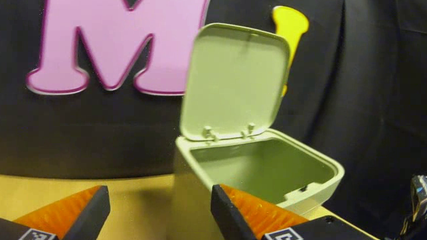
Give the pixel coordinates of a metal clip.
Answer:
[421,196]

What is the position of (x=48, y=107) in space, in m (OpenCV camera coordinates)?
(-0.315, -0.018, 0.319)

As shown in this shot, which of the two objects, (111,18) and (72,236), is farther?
(111,18)

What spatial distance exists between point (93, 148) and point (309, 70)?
658mm

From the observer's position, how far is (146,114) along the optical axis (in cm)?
43.9

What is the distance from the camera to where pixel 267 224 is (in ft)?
0.340

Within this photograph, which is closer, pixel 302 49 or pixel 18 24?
pixel 18 24

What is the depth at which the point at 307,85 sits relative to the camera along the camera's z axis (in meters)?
0.642

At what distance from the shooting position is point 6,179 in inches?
14.59

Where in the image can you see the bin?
(195, 222)

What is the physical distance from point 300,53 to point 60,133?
0.660 m

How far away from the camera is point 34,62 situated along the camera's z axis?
26.3 centimetres

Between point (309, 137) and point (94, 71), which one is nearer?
point (94, 71)

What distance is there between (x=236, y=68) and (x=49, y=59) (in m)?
0.320

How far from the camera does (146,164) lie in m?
0.536

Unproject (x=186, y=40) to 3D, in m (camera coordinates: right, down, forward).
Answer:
(-0.048, -0.176, 0.387)

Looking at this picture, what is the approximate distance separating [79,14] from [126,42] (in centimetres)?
10.7

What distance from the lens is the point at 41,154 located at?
14.43 inches

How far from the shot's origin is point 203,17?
14.86 inches
